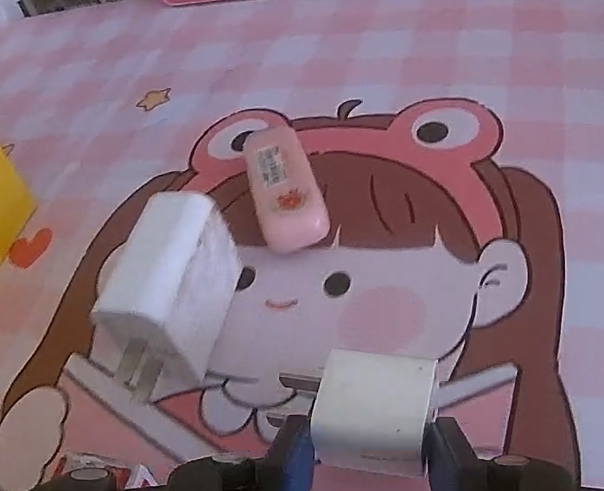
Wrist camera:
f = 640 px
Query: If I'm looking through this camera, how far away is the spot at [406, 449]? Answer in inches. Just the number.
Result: 5.2
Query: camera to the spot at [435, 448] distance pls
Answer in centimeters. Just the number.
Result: 11.9
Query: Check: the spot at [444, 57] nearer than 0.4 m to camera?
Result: yep
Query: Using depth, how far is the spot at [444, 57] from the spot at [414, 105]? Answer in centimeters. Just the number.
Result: 4.2
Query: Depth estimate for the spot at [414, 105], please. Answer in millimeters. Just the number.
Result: 290
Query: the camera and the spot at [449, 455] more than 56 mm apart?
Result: yep
